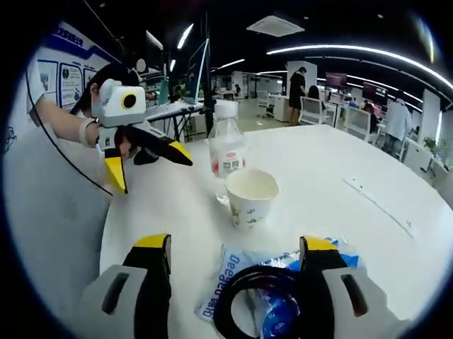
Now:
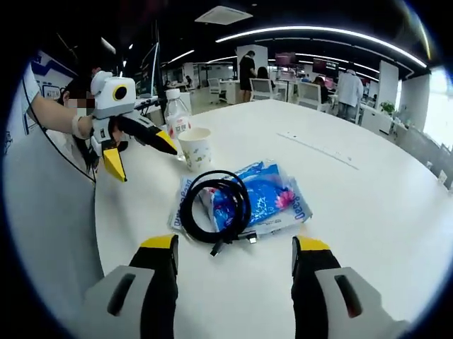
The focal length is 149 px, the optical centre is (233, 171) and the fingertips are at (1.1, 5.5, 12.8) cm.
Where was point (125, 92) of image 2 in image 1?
[134, 100]
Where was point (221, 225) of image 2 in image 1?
[268, 331]
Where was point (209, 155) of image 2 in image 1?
[267, 215]
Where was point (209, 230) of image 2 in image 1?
[248, 333]
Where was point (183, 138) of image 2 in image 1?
[237, 191]
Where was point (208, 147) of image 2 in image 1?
[268, 207]
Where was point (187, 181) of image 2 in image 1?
[230, 256]
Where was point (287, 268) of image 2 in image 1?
out of view
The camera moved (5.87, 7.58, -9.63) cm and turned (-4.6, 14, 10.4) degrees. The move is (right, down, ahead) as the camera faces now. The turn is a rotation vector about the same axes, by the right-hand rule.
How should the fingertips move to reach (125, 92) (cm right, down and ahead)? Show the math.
Match in image 1: (134, 100)
Lens distortion: too large to triangulate
Estimated depth: about 16.7 cm
Right of the camera: about -17.3 cm
Down from the camera: about -12.7 cm
From the fingertips = (right, down, depth) - fingertips = (-17.3, -12.7, 16.7) - (1.1, 5.5, 12.8) = (-18.4, -18.2, 3.9) cm
Is that point where the fingertips would close? no
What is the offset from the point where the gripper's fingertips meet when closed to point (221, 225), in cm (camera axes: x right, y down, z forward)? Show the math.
Match in image 1: (268, 331)
Lens distortion: too large to triangulate
Estimated depth: about 19.7 cm
Right of the camera: about -1.6 cm
Down from the camera: about 7.6 cm
From the fingertips = (right, down, depth) - fingertips = (-1.6, 7.6, 19.7) - (1.1, 5.5, 12.8) = (-2.7, 2.1, 6.9) cm
Is that point where the fingertips would close? no
